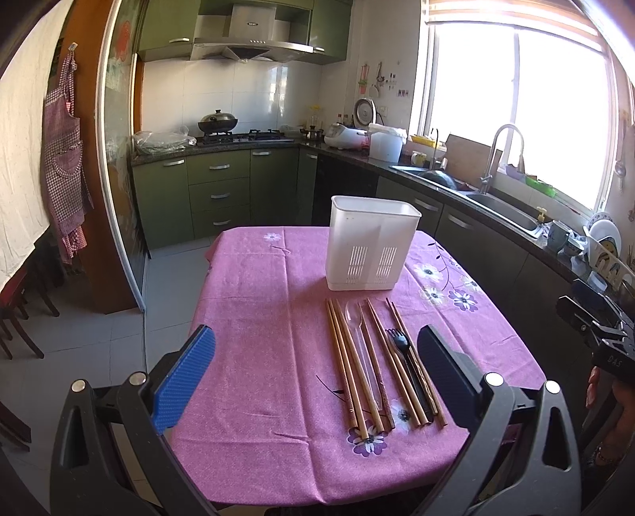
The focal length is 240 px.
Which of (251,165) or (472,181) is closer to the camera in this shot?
(472,181)

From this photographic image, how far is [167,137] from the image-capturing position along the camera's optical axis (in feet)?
4.43

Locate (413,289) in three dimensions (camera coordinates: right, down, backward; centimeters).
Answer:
(19.6, 5.9, -46.0)

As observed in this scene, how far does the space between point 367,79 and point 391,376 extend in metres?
2.19

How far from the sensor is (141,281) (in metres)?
1.31

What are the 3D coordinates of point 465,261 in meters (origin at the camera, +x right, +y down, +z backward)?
(0.597, 0.005, -0.841)

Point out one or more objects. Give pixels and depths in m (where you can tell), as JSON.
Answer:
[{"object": "table", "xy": [246, 317], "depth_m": 0.366}, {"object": "black plastic fork", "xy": [396, 341], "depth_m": 0.337}, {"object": "white slotted plastic utensil holder", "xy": [371, 242], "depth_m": 0.384}, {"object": "clear plastic spoon", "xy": [353, 313]}]

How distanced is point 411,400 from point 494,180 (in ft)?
4.49

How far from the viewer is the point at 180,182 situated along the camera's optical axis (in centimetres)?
146.7

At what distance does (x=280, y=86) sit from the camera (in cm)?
189.6

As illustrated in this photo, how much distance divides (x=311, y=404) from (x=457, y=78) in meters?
1.95

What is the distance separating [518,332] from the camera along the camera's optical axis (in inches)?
25.41

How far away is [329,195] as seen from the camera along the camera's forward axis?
1.59 m

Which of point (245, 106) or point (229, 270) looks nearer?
point (229, 270)

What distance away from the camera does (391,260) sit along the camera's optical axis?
0.41 metres

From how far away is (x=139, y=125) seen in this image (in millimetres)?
1399

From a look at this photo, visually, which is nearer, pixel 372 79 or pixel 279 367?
pixel 279 367

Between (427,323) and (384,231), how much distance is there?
0.582ft
